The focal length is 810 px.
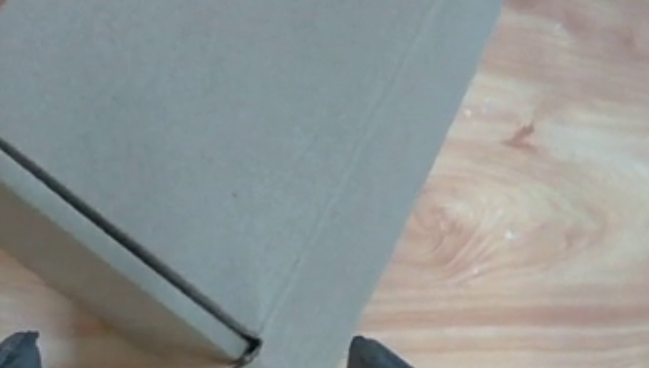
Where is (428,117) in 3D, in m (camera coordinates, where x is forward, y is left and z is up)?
(0.249, -0.029, 0.019)

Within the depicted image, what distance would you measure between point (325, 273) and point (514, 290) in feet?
0.533

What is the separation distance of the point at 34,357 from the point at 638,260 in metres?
0.353

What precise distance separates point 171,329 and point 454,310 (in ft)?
0.525

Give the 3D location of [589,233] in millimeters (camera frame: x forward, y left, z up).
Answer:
(394, -120, -24)

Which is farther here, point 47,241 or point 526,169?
point 526,169

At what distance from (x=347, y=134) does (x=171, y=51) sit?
5.3cm

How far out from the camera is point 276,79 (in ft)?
0.666

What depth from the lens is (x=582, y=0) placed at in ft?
1.359

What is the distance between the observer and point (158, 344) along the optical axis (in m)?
0.209

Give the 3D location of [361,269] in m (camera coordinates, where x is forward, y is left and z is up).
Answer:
(0.223, -0.009, -0.023)

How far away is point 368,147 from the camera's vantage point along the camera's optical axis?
0.222m

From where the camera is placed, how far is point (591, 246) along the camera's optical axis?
0.394m

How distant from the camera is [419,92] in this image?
0.242 m

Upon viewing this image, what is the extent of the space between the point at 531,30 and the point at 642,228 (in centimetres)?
12.0

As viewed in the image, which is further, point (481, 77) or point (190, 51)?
point (481, 77)

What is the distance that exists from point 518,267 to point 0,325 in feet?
0.740

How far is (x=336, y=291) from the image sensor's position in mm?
214

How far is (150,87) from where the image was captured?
18.1 centimetres

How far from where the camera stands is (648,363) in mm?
415
